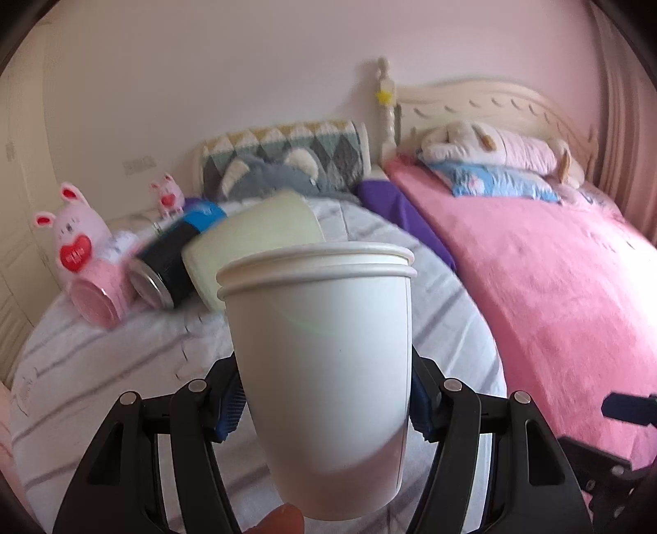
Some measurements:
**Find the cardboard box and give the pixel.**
No cardboard box in this image.

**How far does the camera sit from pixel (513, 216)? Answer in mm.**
630

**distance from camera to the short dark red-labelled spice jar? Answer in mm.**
Not in this picture.

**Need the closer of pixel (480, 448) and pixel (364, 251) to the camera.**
pixel (364, 251)

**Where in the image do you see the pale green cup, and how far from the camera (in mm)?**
(255, 242), 183 mm

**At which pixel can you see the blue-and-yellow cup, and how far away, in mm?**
Not found.

